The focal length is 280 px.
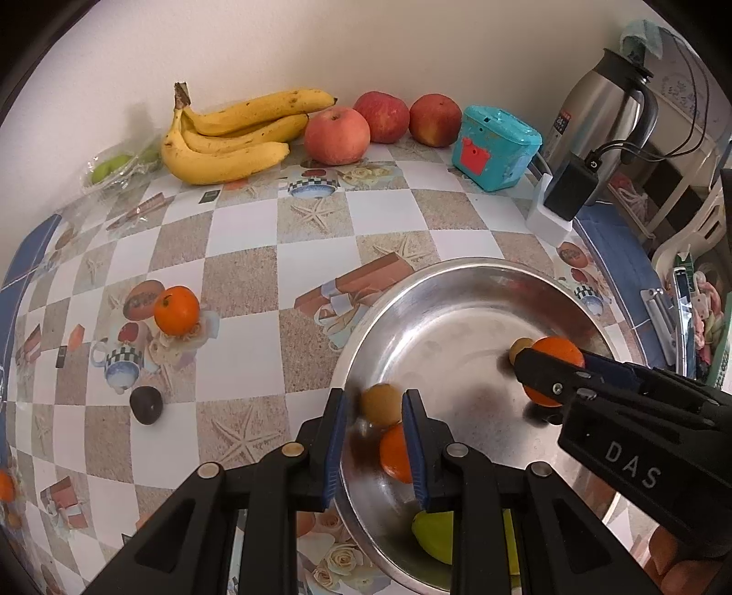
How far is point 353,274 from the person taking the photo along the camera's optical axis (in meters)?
0.214

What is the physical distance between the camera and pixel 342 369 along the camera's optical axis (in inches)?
5.83

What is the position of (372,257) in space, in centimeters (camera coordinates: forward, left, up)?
(22.2, -0.1, 5.2)

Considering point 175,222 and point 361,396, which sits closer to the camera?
point 361,396

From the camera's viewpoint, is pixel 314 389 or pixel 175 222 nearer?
pixel 314 389

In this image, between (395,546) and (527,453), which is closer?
(395,546)

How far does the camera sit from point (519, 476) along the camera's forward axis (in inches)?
2.68

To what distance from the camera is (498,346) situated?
0.196m

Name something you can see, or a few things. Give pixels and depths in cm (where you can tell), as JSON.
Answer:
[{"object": "desk", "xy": [256, 229], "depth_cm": 22.5}, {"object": "loose orange tangerine", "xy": [176, 310], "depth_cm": 16.0}, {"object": "white dock", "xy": [546, 219], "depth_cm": 24.2}, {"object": "small tan-brown round fruit", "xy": [381, 403]}, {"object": "steel kettle", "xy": [600, 101]}, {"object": "teal plastic box", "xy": [494, 147], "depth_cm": 23.2}]

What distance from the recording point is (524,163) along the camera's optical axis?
25.4 centimetres

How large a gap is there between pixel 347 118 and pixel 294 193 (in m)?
0.100

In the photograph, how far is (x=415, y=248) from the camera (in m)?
0.230

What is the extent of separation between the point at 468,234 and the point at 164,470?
0.317 metres

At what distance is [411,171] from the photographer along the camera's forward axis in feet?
0.930

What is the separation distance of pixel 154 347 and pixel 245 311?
8.5cm

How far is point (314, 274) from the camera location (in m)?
0.211

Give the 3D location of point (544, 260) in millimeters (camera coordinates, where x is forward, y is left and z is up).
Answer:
(244, -178, 64)

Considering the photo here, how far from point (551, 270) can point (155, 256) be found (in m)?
0.391
